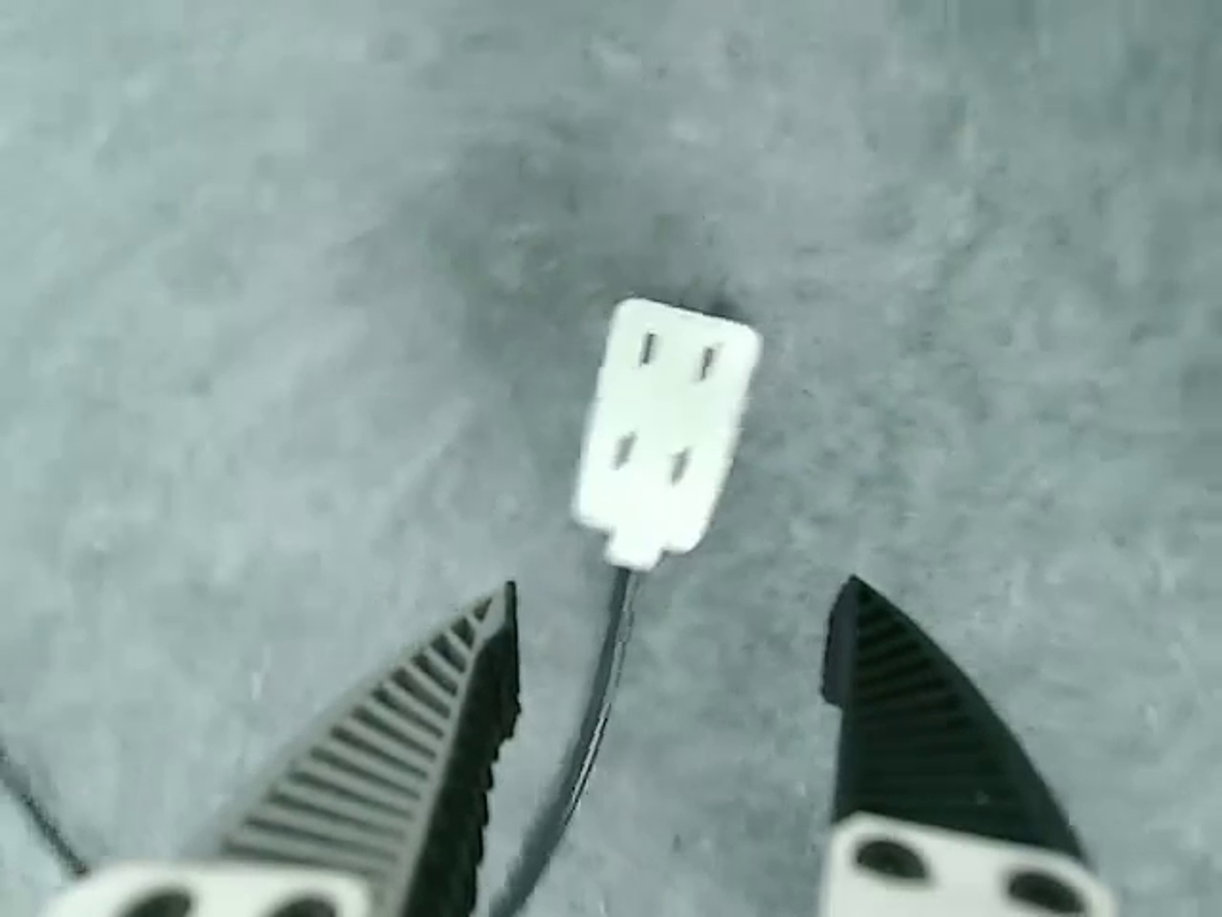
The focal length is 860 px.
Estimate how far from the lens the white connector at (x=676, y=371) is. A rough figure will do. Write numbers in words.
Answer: eighteen centimetres
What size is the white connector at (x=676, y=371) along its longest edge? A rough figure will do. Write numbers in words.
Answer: six centimetres
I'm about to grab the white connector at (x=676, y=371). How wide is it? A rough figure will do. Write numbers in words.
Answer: three centimetres
